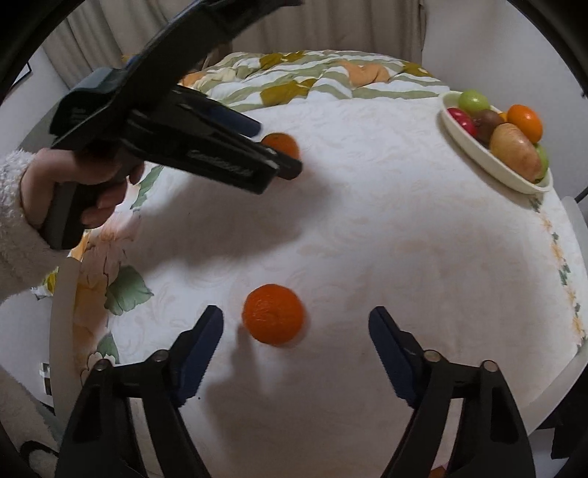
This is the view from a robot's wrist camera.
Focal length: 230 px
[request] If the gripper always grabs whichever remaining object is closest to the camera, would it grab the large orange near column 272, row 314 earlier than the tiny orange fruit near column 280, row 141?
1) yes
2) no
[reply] 1
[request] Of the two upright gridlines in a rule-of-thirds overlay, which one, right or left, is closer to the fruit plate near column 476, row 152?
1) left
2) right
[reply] 2
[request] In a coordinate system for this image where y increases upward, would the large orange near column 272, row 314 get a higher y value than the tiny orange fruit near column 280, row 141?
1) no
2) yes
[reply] 1
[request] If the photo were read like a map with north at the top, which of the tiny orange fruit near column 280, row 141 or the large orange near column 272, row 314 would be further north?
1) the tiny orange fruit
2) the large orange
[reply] 1
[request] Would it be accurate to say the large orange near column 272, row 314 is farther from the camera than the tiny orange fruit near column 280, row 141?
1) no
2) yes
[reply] 1
